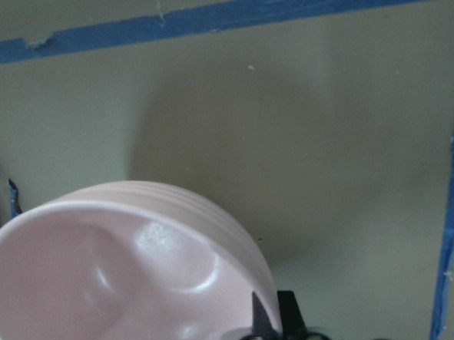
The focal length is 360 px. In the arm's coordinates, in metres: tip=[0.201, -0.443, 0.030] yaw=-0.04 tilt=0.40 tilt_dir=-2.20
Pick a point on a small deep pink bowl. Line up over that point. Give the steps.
Small deep pink bowl: pixel (121, 272)
Where the gripper would land: (284, 265)
Error right in the picture: about -0.076 m
Error up in the picture: about 0.009 m
Picture right, in the arm's axes = (cos(yaw), sin(yaw)) = (cos(-0.04), sin(-0.04)) = (0.999, -0.040)
Picture up, in the arm's axes = (-sin(yaw), cos(yaw)) = (0.040, 0.999)
Move = error right * picture right + error up * picture up = -0.076 * (0.999, -0.040) + 0.009 * (0.040, 0.999) = (-0.076, 0.012) m
Goal = tip + move = (0.201, -0.443) + (-0.076, 0.012) = (0.125, -0.431) m
Distance to move = sqrt((-0.076)^2 + 0.012^2) = 0.077 m
Lined up before the move (within 0.02 m)? 0.077 >= 0.02, so no
